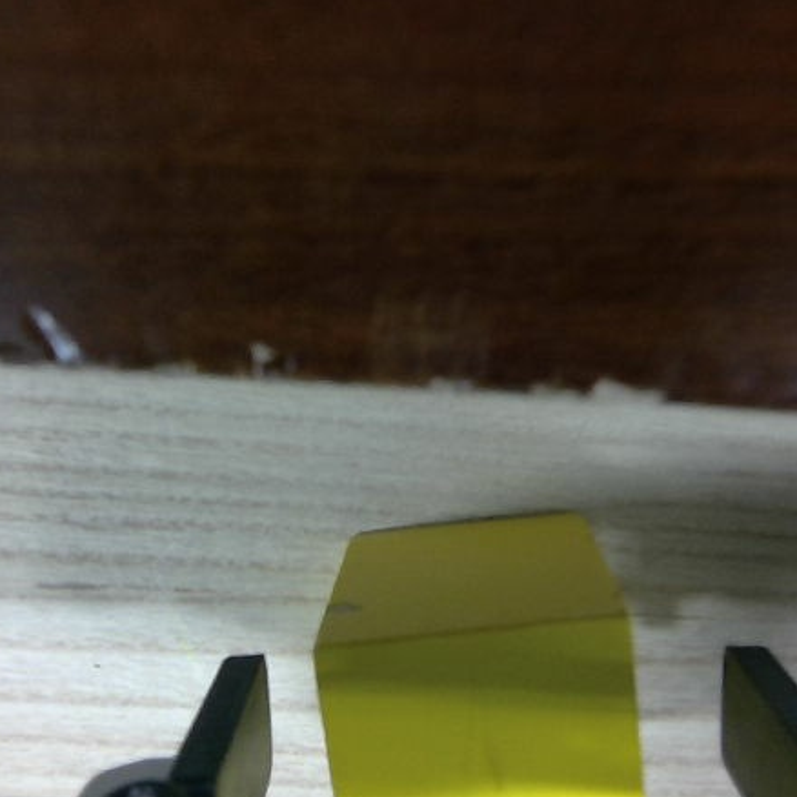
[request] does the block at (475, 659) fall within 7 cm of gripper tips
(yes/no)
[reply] Yes.
